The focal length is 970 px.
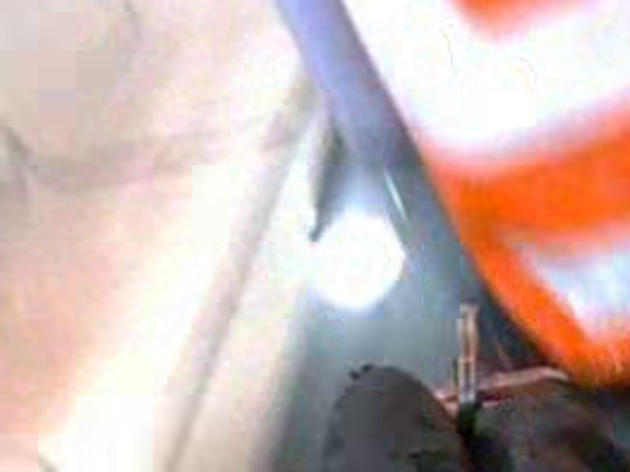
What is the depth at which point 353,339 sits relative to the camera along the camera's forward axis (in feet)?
1.279

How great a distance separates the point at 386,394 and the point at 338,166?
1.324 ft

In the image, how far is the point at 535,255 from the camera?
283 millimetres

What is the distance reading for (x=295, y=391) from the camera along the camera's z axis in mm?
384

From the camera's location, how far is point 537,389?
0.291 feet

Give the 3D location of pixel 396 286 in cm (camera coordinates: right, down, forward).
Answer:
(3.4, 2.1, 40.1)

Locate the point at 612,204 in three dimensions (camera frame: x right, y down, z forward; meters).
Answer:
(0.076, -0.008, 0.246)

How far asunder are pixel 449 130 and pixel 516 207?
0.094 ft

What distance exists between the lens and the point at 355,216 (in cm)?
45.0

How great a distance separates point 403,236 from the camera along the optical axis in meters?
0.422

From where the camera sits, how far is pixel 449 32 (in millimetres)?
240

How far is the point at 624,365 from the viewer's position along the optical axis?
0.948 ft

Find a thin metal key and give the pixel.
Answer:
(465, 353)
